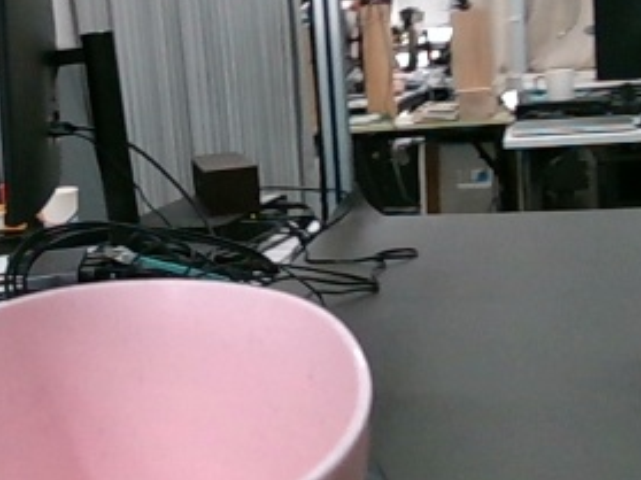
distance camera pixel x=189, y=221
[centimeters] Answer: 128.2
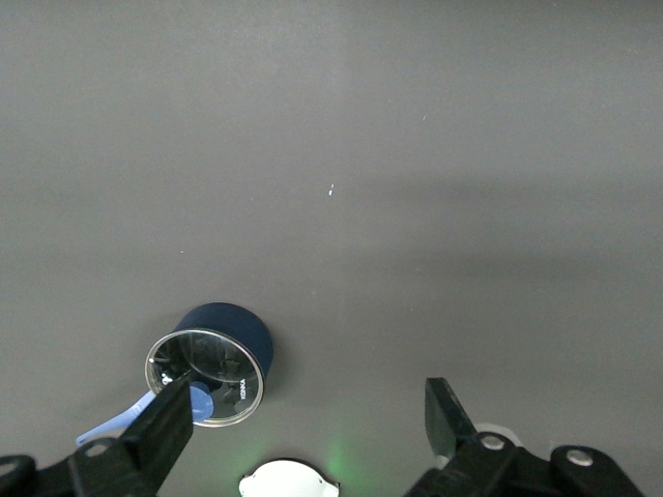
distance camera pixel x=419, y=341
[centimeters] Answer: 61.5
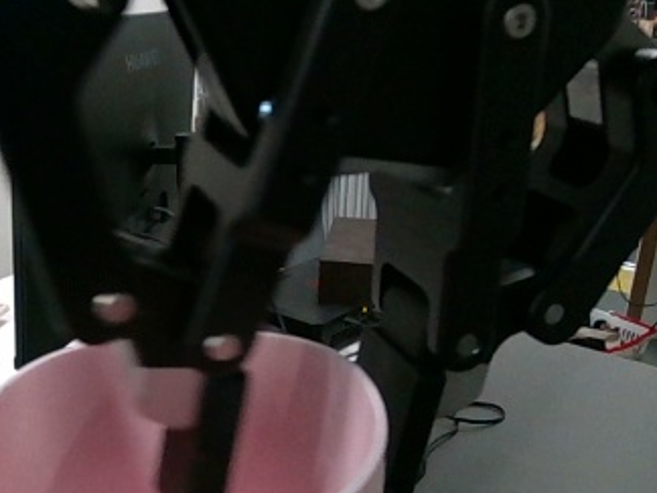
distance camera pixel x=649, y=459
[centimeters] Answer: 90.8
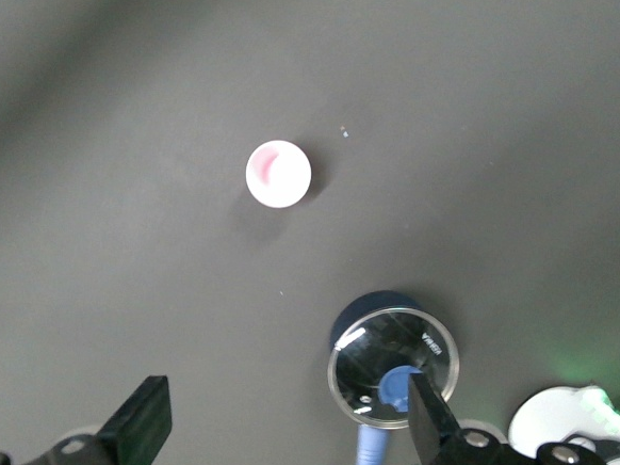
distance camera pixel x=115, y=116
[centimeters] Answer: 54.6
